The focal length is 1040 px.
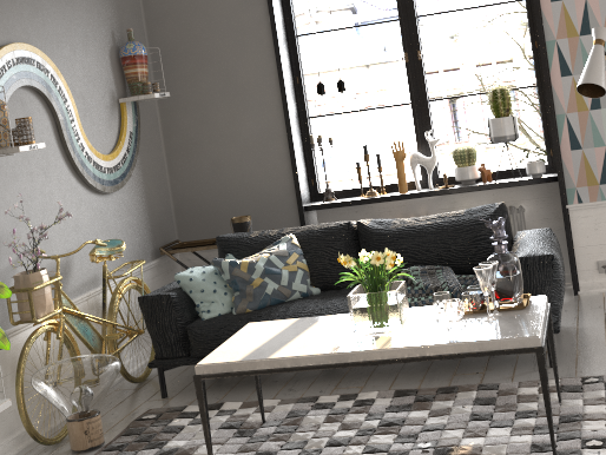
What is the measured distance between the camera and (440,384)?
538cm

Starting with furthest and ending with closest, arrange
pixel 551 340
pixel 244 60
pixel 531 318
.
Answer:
pixel 244 60 → pixel 551 340 → pixel 531 318

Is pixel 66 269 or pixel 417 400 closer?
pixel 417 400

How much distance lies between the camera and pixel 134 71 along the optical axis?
6.88m

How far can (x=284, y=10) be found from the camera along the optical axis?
7322 mm

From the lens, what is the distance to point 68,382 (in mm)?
5031

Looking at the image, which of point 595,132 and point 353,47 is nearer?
point 595,132

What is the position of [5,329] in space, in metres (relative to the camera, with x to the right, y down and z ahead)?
(-1.51, 0.51, 5.42)

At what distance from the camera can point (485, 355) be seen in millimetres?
4108

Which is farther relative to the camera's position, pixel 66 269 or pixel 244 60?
pixel 244 60

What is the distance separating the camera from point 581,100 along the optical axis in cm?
669

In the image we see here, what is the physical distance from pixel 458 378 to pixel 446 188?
1.92 m

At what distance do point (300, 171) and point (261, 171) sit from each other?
279 mm

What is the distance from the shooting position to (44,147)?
5414mm

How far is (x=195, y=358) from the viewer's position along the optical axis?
230 inches

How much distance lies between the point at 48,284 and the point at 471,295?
214 cm

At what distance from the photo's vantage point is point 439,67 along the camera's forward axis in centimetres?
3751

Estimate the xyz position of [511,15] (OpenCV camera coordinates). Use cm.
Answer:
(744, -755, 3653)

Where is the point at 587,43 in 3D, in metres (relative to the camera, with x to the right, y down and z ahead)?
(1.85, -1.19, 6.62)

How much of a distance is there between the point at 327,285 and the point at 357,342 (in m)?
1.78

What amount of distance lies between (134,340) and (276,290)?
1320mm

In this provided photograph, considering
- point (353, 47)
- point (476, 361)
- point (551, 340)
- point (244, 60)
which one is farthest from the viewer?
point (353, 47)

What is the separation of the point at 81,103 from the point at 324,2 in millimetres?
32762
